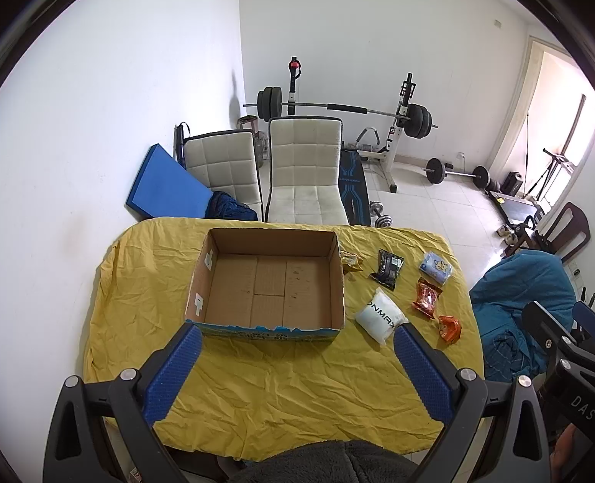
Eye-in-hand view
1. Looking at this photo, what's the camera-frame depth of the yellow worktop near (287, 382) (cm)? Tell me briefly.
45.7 centimeters or so.
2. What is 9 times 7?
63
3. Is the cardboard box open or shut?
Open
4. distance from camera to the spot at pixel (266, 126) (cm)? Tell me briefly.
Estimated at 209.4 centimeters.
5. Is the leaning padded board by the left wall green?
No, the leaning padded board is blue.
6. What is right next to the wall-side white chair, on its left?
A blue padded board is leaning next to the chair on its left.
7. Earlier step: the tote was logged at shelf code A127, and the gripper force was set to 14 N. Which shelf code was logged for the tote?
A127
